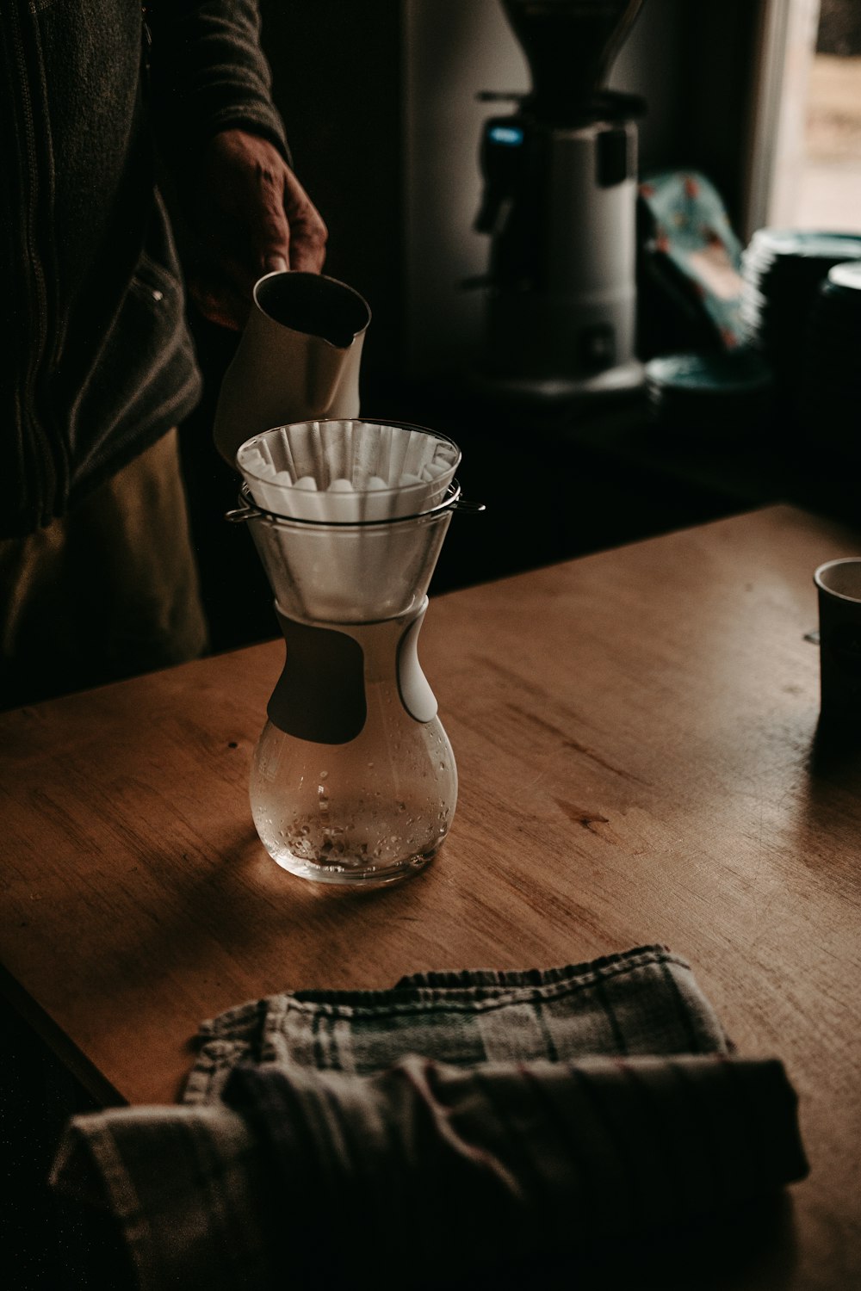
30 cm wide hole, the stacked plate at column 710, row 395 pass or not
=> Yes.
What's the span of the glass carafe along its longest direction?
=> Around 18.7 cm.
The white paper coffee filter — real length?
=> Around 11.5 cm.
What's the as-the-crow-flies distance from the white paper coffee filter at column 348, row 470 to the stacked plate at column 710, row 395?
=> Around 102.0 cm.
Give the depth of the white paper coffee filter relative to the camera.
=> Around 104.3 cm.
